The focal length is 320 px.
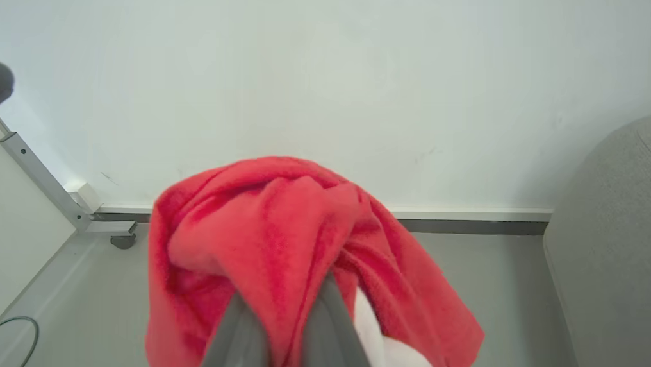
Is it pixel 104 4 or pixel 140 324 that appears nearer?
pixel 104 4

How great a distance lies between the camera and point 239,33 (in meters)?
0.522

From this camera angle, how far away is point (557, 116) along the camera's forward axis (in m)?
0.511

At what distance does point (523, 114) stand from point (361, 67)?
26.4cm

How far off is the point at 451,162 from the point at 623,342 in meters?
0.360

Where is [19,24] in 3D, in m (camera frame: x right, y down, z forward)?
(-0.635, -0.335, 0.583)

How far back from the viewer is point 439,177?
2.038 ft

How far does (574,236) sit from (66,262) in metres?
1.131

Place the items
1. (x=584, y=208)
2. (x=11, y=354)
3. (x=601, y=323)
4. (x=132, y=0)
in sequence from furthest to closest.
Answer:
1. (x=11, y=354)
2. (x=132, y=0)
3. (x=584, y=208)
4. (x=601, y=323)

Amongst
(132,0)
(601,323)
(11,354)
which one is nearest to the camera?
(601,323)

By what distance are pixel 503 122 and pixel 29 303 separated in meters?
1.131

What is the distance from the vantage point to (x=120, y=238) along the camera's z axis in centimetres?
82.0

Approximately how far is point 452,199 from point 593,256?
0.981 feet

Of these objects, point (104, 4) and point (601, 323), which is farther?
point (104, 4)

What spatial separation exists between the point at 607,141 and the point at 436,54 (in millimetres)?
242

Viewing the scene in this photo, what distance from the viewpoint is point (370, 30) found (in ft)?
1.595

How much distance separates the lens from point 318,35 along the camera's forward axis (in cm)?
50.3

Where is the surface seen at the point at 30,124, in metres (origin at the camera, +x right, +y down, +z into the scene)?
(-0.765, -0.155, 0.735)

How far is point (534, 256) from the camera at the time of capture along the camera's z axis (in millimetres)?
617

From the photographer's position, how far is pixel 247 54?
54.3 centimetres

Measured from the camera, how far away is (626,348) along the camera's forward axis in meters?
0.283

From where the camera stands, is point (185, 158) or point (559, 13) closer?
point (559, 13)

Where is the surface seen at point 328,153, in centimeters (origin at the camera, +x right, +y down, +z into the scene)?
(0.4, -6.0, 63.6)
